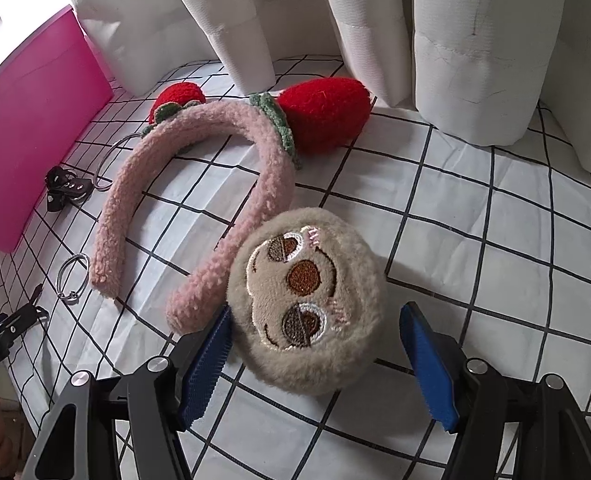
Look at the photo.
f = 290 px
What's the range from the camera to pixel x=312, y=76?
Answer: The depth is 9.0 inches.
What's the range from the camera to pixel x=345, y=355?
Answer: The depth is 3.5 inches.
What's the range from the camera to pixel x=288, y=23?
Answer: The depth is 8.9 inches.
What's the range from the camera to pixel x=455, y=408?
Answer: The depth is 2.3 inches.
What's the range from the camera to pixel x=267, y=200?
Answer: The depth is 5.5 inches.
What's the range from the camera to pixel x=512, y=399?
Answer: The depth is 2.2 inches.
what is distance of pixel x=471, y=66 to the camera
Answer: About 4.4 inches from the camera.
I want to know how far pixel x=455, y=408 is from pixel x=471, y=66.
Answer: Straight line: 6.2 inches.
